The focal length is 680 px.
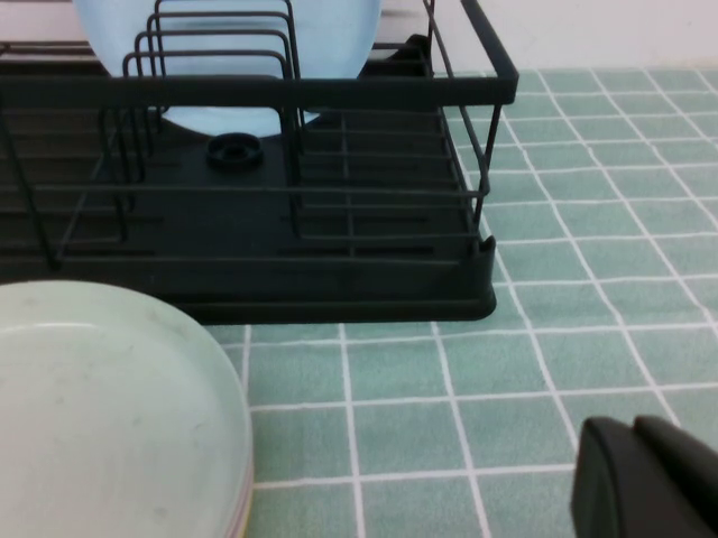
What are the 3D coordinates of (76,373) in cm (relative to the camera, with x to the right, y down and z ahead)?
(-12.0, 4.3, 30.1)

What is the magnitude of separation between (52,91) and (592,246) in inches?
11.17

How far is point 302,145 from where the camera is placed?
1.454 feet

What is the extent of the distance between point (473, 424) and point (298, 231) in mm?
146

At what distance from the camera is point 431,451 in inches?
11.14

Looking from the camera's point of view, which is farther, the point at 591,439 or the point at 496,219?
the point at 496,219

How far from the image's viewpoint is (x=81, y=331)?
1.029ft

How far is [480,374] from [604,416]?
5.5 cm

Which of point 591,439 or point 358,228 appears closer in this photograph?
point 591,439

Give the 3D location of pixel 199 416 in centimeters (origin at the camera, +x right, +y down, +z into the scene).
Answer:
(-6.2, 5.8, 28.1)

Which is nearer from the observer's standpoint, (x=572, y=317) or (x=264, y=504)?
(x=264, y=504)

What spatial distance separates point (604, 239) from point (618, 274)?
0.030 metres

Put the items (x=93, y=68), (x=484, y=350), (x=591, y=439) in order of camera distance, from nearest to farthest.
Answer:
(x=591, y=439) → (x=484, y=350) → (x=93, y=68)

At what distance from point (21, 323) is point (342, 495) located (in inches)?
6.62

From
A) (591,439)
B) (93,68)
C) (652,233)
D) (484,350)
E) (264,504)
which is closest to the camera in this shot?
(591,439)

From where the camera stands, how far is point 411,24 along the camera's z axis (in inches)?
20.56

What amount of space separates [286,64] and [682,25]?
1.064 ft

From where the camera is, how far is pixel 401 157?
1.418ft

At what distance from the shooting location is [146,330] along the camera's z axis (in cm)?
30.8

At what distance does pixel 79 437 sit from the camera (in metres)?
0.279

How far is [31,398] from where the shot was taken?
0.957 feet

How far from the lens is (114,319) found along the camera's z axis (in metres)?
0.313

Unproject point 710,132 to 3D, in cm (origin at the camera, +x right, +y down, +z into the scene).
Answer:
(25.2, -10.1, 47.8)
